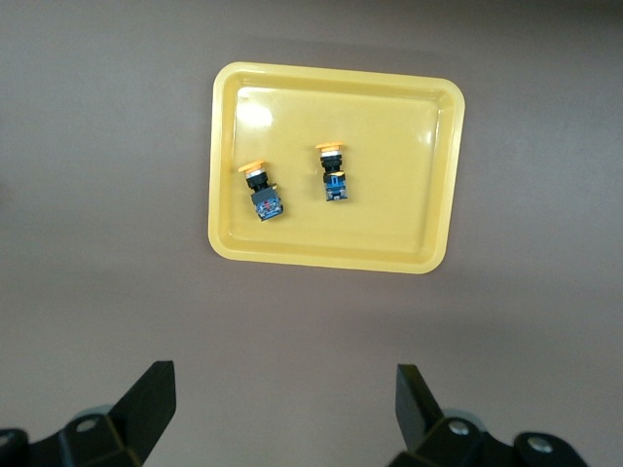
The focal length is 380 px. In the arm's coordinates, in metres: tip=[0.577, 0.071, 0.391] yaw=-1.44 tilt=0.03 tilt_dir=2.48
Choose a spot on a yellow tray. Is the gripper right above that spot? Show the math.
Yellow tray: pixel (399, 124)
Spot straight below the gripper: (308, 239)
Offset right in the image: about 0.129 m
Offset up in the image: about 0.162 m
Image right, in the arm's axes = (cos(yaw), sin(yaw)) = (cos(-1.44), sin(-1.44)) = (0.130, -0.991)
Image up, in the arm's axes = (-sin(yaw), cos(yaw)) = (0.991, 0.130)
Move = offset right * image right + offset up * image up = 0.129 * (0.130, -0.991) + 0.162 * (0.991, 0.130) = (0.177, -0.107) m
New position = tip + move = (0.577, 0.071) + (0.177, -0.107) = (0.754, -0.036) m
Length of the move = sqrt(0.177^2 + (-0.107)^2) = 0.207 m
Lined up (within 0.02 m)? 0.207 >= 0.02, so no
